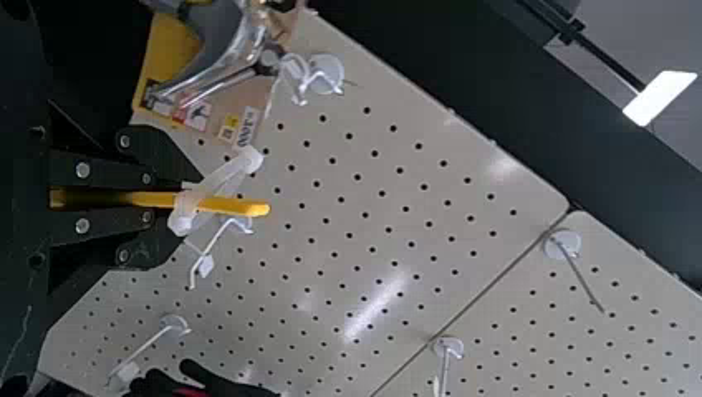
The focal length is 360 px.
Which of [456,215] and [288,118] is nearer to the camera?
[288,118]

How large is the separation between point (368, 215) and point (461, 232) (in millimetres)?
95

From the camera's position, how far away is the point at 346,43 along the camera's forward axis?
304 mm

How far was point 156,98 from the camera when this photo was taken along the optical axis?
0.25 meters

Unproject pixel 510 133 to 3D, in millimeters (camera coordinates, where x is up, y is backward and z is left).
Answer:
(63, -349, -156)

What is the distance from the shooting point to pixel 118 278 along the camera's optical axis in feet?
1.40

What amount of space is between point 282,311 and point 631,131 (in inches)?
16.14

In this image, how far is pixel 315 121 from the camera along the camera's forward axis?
331mm

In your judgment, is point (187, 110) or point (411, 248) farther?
point (411, 248)

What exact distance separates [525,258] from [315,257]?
0.720ft

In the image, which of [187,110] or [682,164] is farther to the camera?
[682,164]

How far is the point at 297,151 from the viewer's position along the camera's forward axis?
34.4 centimetres

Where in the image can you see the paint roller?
[232,205]

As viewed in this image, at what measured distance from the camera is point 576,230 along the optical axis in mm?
350

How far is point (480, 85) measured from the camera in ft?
1.10

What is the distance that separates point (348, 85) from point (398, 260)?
0.611 feet

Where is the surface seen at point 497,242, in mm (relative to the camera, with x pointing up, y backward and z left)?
(-46, -363, -148)

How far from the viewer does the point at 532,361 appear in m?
0.42
